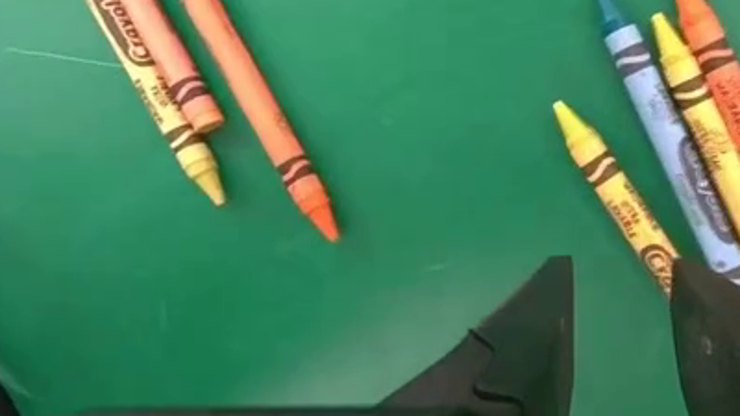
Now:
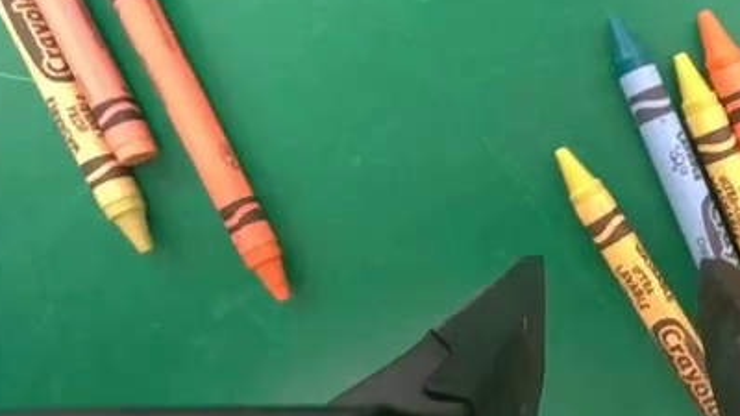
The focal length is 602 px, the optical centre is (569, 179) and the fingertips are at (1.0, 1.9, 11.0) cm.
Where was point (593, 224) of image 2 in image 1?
[587, 165]
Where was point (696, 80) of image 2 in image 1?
[671, 36]
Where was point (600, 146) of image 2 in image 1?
[590, 98]
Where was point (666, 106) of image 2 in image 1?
[646, 60]
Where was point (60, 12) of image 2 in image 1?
[139, 7]
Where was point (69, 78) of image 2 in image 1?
[150, 63]
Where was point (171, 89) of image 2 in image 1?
[231, 67]
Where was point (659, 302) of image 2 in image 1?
[645, 230]
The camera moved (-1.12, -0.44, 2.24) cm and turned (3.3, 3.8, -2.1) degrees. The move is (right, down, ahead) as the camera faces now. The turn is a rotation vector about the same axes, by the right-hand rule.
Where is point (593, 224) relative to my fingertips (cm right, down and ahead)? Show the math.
In image 1: (587, 165)
Lens distortion: small
With the camera's turn undone = (587, 165) rotated by (-3.3, -3.8, 2.1) degrees = (547, 200)
Shift in x = 547 − 593 = -46 px
Pixels from centre = 547 − 569 = -22 px
Depth = (focal length × move right − pixels from centre × move ahead) / shift = (602 × (-1.12) − (-22) × 2.24) / (-46) = (-674.24 − (-49.28)) / (-46) = -624.96 / (-46) = 13.6 cm
Right of the camera = (x − centre x) × depth / focal length = (593 − 569) × 13.6 / 602 = 0.5 cm
Down from the camera = (y − centre y) × depth / focal length = (224 − 179) × 13.6 / 602 = 1.0 cm
From the fingertips = (right, down, depth) − fingertips = (0.5, 1.0, 13.6) − (1.0, 1.9, 11.0) = (-0.5, -0.9, 2.6) cm
Between the fingers? no
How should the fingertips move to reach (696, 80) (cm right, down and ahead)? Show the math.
In image 1: (671, 36)
Lens distortion: small
With the camera's turn undone = (671, 36) rotated by (-3.3, -3.8, 2.1) degrees = (634, 76)
Shift in x = 634 − 696 = -62 px
Pixels from centre = 634 − 569 = 65 px
Depth = (focal length × move right − pixels from centre × move ahead) / shift = (602 × (-1.12) − 65 × 2.24) / (-62) = (-674.24 − 145.6) / (-62) = -819.84 / (-62) = 13.2 cm
Right of the camera = (x − centre x) × depth / focal length = (696 − 569) × 13.2 / 602 = 2.8 cm
Down from the camera = (y − centre y) × depth / focal length = (80 − 179) × 13.2 / 602 = -2.2 cm
From the fingertips = (right, down, depth) − fingertips = (2.8, -2.2, 13.2) − (1.0, 1.9, 11.0) = (1.8, -4.1, 2.2) cm
Between the fingers? no
